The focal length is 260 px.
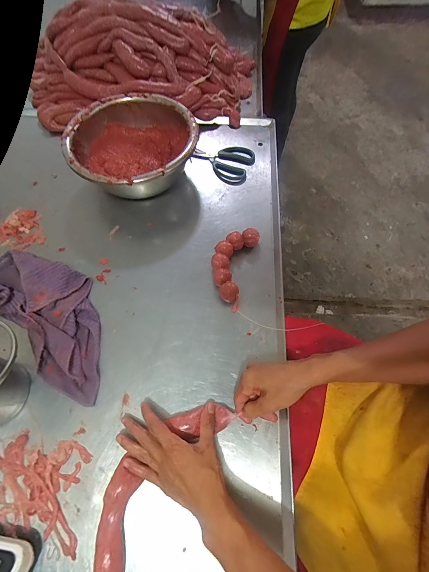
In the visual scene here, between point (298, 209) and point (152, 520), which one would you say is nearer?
point (152, 520)

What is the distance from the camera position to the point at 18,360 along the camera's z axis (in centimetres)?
47.6

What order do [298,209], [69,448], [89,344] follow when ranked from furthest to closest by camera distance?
[298,209], [89,344], [69,448]

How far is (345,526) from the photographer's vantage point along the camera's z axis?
0.356 m

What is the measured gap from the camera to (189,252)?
56.4 cm

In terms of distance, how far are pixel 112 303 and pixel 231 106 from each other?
0.628 meters

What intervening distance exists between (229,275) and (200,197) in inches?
9.70

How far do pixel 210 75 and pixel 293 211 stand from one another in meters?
1.041

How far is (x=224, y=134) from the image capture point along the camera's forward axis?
0.723 meters

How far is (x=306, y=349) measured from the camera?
0.468 meters

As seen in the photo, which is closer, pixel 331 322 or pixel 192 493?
pixel 192 493

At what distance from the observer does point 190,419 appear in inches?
16.25

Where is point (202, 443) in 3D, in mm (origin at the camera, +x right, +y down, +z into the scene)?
(-17, 225, 376)

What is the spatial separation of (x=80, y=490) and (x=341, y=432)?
1.358ft

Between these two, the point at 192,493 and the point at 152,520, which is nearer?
the point at 192,493

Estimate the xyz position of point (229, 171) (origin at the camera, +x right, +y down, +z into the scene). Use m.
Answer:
(0.038, -0.289, 0.661)

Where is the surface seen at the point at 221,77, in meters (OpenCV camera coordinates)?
(0.020, -0.567, 0.712)

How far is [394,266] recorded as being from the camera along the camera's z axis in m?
1.454

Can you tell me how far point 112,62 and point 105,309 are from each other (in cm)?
64.1

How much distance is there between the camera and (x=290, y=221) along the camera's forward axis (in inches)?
62.27

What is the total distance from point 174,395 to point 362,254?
4.787ft

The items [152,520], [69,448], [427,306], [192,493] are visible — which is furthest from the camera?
[427,306]

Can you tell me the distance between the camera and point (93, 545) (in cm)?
36.2
